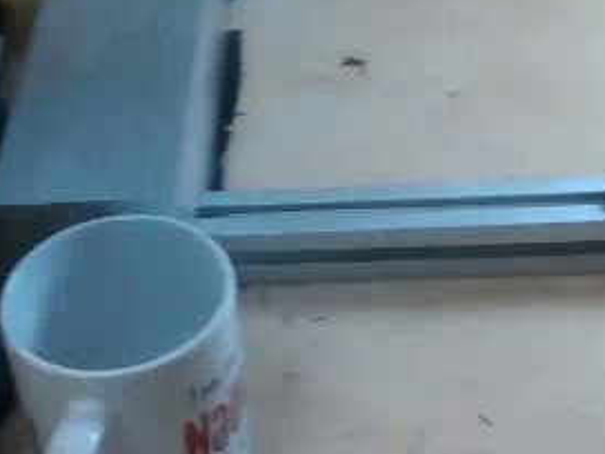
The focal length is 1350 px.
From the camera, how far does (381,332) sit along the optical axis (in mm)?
574

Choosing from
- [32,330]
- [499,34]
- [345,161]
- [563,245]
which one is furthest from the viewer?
[499,34]

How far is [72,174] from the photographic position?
53.2 centimetres

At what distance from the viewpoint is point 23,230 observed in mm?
524

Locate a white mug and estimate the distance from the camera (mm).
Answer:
(127, 381), 435 mm

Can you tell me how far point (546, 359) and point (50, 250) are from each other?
0.21 m

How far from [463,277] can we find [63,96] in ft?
0.61

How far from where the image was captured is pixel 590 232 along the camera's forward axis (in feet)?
1.89

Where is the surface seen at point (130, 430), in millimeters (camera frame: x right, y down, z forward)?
(-58, 68, 448)

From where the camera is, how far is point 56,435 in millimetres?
429

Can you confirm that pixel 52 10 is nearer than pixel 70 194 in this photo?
No

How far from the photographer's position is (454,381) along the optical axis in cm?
55.0

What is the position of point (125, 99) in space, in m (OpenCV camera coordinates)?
(-0.073, -0.053, 0.569)

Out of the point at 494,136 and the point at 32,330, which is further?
the point at 494,136

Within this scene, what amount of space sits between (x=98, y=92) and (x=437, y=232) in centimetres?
15.3

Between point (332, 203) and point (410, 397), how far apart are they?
10.0 cm

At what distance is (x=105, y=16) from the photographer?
620mm

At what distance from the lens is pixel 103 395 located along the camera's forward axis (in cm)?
43.7
